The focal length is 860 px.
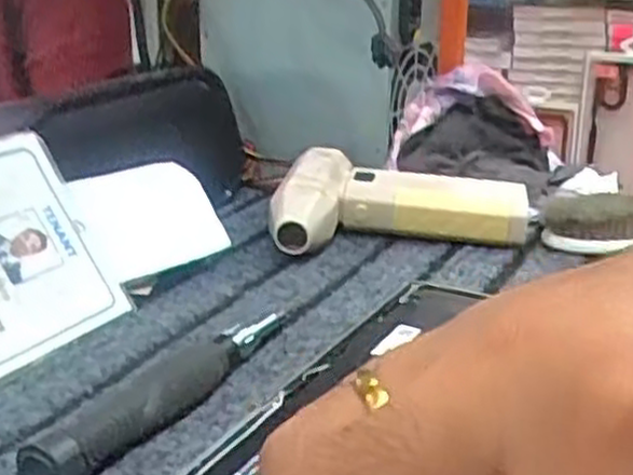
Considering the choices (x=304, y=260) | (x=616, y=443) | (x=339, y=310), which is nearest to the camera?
(x=616, y=443)

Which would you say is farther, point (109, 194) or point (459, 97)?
point (459, 97)

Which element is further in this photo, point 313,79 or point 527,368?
point 313,79

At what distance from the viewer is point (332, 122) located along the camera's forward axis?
1.830ft

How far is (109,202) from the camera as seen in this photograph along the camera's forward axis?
41.3cm

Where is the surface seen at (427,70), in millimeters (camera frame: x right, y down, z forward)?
(74, -112, 574)

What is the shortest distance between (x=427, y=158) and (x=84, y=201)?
24.6cm

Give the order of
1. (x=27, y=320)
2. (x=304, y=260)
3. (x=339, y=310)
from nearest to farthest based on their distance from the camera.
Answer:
(x=27, y=320), (x=339, y=310), (x=304, y=260)

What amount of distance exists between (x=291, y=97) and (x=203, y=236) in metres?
0.16

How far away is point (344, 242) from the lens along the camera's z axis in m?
0.48

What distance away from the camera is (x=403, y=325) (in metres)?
0.35

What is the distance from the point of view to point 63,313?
373 mm

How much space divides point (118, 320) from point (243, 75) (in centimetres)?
23.5

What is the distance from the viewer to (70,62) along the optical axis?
1.972 ft

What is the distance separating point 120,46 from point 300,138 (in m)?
0.14

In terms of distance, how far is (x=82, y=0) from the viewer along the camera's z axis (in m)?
0.57

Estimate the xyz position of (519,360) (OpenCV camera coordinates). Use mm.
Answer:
(34, 20, 142)

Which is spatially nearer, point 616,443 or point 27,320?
point 616,443

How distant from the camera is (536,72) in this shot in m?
1.05

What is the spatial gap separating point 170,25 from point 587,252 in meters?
0.31

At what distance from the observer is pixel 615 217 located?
0.46 metres

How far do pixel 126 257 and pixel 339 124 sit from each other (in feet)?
0.66

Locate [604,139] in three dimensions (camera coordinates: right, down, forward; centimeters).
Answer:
(35.6, -12.1, 104.9)
